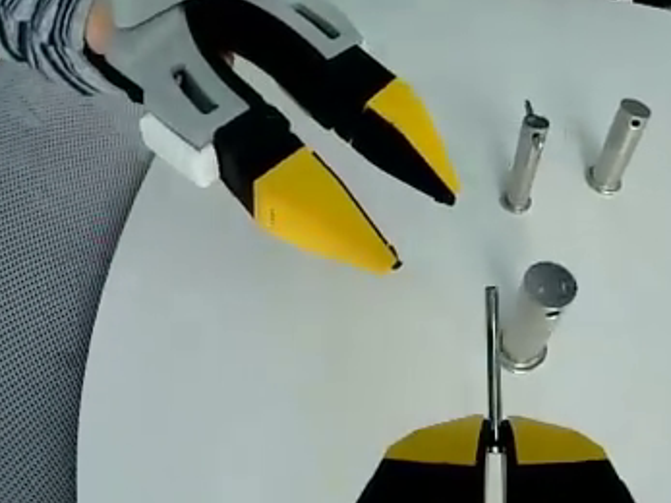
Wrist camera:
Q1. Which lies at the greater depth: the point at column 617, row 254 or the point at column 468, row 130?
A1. point at column 468, row 130

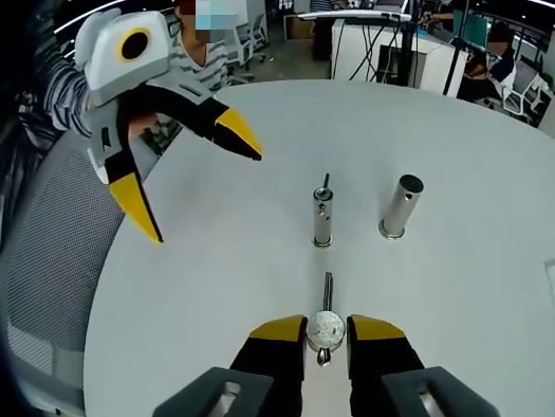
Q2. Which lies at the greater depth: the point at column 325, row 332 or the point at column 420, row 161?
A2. point at column 420, row 161

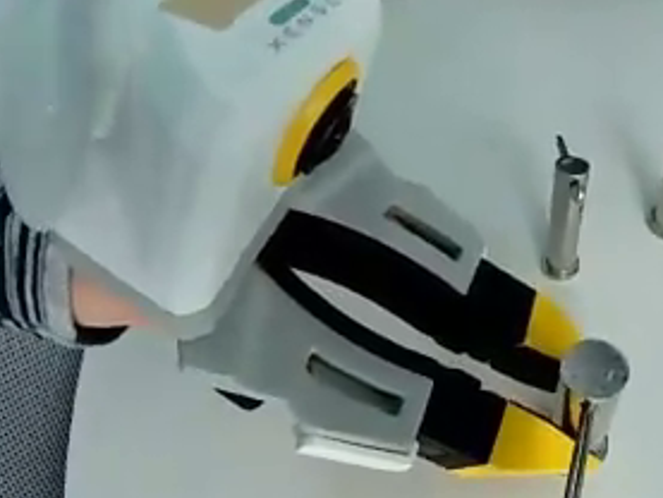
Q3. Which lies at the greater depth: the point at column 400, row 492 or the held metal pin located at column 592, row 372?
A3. point at column 400, row 492

